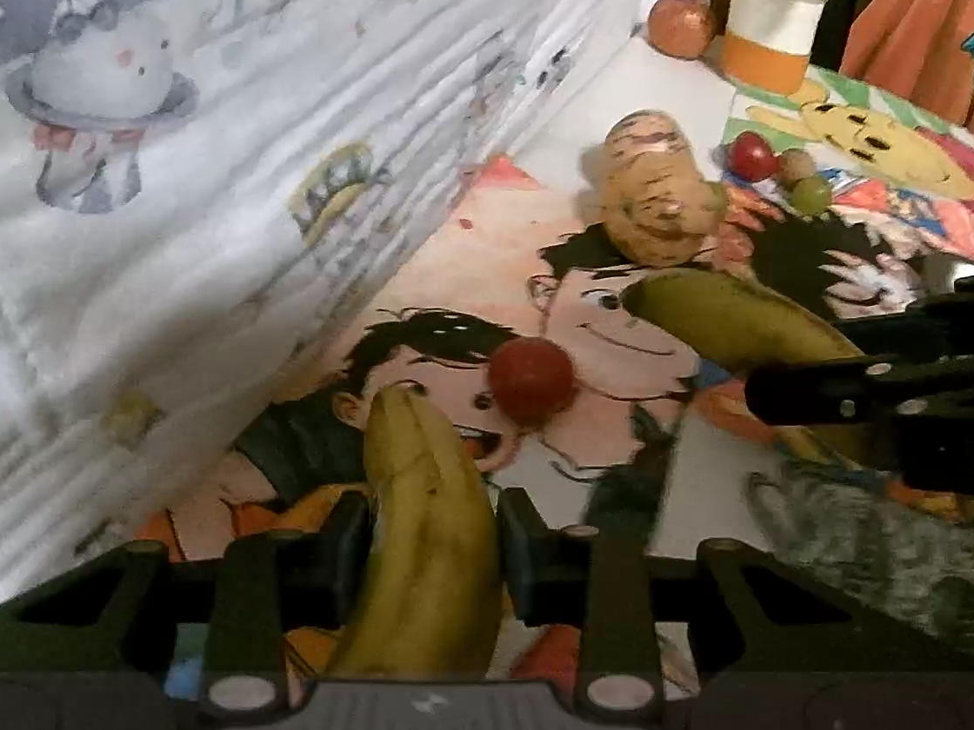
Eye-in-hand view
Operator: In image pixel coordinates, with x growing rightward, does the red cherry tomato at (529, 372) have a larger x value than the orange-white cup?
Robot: no
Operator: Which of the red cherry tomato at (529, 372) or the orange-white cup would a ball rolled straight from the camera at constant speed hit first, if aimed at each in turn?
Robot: the red cherry tomato
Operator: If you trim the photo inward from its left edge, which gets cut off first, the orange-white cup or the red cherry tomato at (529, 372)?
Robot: the red cherry tomato
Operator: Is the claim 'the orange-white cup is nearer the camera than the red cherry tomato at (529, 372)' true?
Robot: no
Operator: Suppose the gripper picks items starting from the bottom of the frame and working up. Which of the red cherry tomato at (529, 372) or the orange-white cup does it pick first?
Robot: the red cherry tomato
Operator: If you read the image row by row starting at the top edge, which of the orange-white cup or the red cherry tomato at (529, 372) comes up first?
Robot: the orange-white cup
